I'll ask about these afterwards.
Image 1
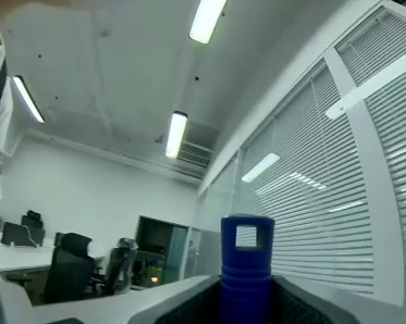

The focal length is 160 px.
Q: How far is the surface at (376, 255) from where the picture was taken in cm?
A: 24.0 cm
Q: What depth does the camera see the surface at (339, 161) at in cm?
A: 51.5 cm
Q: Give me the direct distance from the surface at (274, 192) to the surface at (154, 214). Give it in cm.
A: 365.6 cm
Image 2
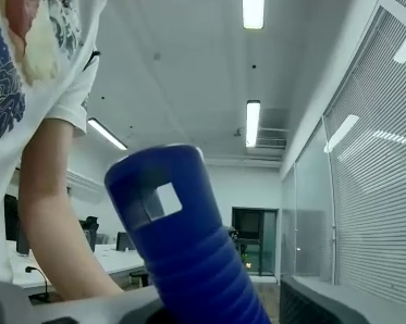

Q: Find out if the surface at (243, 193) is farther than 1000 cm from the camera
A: no
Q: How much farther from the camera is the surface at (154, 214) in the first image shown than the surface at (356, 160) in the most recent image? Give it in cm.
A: 308.1 cm
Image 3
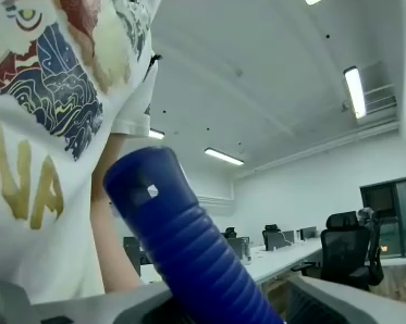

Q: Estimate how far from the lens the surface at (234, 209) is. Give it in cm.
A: 576.4 cm
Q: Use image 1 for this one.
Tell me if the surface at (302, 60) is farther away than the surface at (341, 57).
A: yes
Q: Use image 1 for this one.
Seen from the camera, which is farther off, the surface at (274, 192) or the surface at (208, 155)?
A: the surface at (208, 155)
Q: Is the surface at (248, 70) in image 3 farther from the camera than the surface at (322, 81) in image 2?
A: yes
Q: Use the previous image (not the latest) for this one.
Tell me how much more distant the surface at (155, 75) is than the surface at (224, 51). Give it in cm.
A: 56.0 cm
